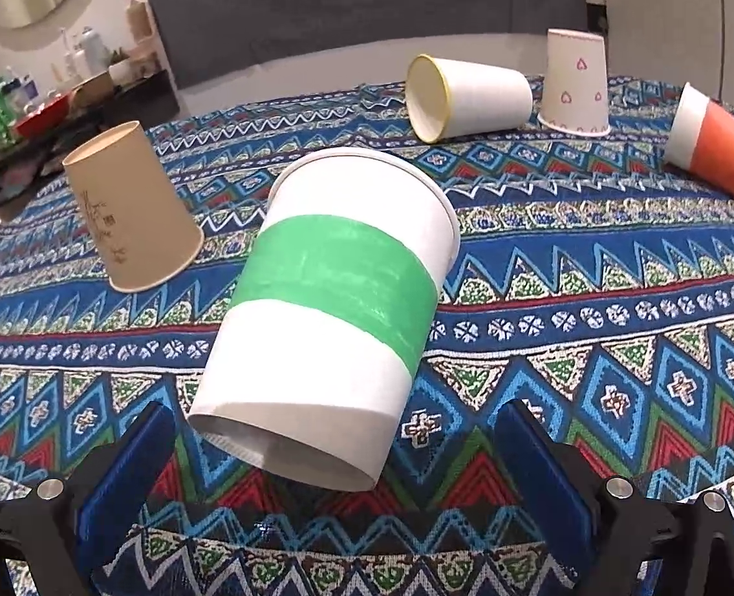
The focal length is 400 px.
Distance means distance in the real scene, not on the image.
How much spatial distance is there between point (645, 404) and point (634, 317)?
0.05m

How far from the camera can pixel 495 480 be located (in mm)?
110

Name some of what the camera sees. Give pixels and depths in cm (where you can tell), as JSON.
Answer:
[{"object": "green cup", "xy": [332, 303], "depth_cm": 9.5}, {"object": "orange cup", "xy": [720, 143]}, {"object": "heart cup", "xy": [575, 82], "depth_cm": 27.2}, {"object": "white cup", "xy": [468, 96], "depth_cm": 26.1}]

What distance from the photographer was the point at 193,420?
0.09 metres

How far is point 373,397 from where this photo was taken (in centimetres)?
9.1

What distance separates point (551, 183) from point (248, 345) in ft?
0.74

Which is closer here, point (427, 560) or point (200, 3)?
point (427, 560)

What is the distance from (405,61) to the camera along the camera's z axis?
895 mm

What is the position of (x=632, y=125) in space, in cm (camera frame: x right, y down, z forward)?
(28.4, -17.7, 32.0)

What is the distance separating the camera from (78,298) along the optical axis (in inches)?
8.40

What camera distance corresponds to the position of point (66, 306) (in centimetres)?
20.8

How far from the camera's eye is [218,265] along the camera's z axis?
8.49 inches

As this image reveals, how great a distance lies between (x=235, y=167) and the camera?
0.32m

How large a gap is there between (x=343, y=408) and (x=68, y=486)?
0.210 ft

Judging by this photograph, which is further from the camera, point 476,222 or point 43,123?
point 43,123

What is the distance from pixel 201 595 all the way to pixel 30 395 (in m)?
0.16

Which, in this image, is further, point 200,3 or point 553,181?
point 200,3

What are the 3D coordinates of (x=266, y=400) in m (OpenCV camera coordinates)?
(-0.022, 0.022, 0.082)
